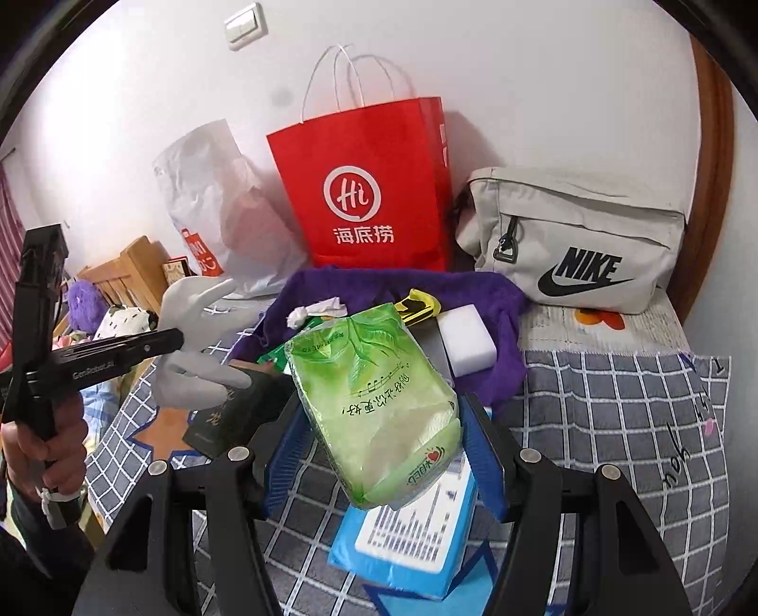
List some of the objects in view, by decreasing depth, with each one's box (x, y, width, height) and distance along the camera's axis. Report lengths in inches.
- red paper bag: [268, 98, 184, 173], 13.9 in
- white plastic bag: [153, 120, 154, 177], 13.8 in
- purple cloth: [232, 267, 297, 139], 13.5 in
- white sponge: [437, 304, 60, 73], 11.7 in
- beige Nike bag: [457, 167, 228, 147], 11.4 in
- black wallet: [183, 360, 112, 99], 9.6 in
- white glove: [152, 276, 107, 134], 7.6 in
- blue white package: [328, 453, 148, 146], 6.0 in

